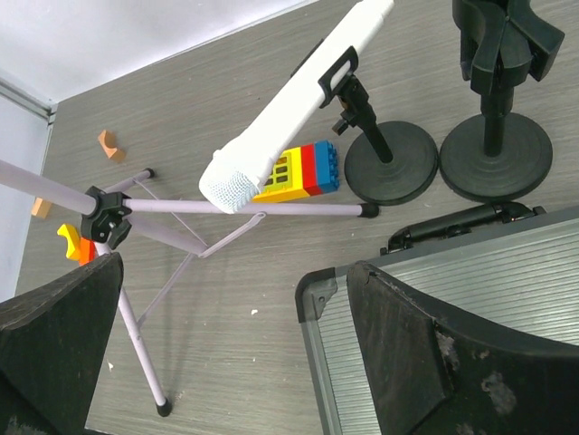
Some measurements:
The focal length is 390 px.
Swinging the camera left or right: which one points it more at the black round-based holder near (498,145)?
right
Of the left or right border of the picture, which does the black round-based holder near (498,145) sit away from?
left
